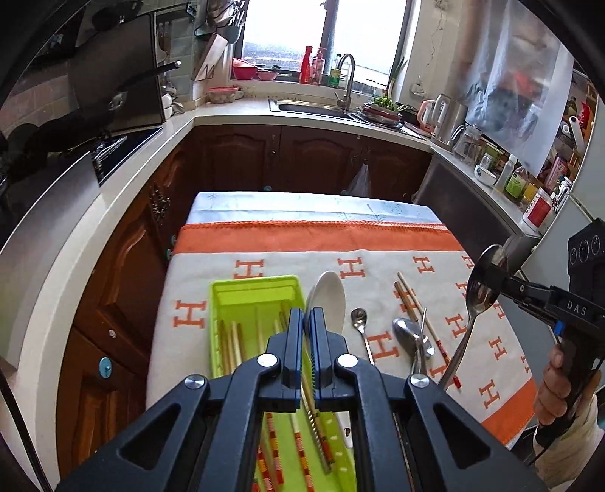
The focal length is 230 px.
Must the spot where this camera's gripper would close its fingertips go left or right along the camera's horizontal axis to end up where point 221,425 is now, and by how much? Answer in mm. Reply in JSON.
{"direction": "left", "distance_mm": 21}

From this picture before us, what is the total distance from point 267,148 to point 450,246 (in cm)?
75.0

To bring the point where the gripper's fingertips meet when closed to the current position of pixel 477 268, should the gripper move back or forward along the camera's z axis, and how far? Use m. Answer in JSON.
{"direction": "forward", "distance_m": 0.029}

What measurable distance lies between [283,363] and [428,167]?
124.0 centimetres

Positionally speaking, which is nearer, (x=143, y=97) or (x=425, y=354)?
(x=425, y=354)

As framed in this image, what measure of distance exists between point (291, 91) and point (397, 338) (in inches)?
54.24

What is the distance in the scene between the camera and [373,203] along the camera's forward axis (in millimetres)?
588

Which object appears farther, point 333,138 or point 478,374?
point 333,138

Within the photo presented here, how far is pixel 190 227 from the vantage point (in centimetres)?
41.1

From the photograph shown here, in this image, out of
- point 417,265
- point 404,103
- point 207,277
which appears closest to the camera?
point 207,277

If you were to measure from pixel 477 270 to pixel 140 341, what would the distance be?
59.4cm

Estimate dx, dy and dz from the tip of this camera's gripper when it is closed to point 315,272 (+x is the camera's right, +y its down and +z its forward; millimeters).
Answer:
(24, -9, 250)

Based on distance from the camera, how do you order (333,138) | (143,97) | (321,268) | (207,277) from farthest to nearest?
(333,138), (143,97), (321,268), (207,277)

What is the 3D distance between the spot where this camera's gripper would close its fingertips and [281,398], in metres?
0.066

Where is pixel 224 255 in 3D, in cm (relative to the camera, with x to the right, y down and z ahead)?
(-12.9, -0.2, 37.6)

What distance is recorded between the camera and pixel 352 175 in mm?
1006

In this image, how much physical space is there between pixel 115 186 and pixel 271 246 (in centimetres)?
33.6

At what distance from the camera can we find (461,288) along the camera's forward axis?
40.8cm

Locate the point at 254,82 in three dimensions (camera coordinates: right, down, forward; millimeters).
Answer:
(-270, -1003, 1042)

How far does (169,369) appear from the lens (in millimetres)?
230

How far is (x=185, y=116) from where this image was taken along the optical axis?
2.306ft

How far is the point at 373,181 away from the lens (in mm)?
1042

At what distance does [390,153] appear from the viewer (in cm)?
94.1

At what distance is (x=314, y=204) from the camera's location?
1.743 ft

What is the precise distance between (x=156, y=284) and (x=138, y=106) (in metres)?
0.624

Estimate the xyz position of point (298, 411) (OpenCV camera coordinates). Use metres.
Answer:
(-0.003, 0.178, 0.224)

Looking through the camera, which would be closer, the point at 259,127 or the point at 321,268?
the point at 321,268
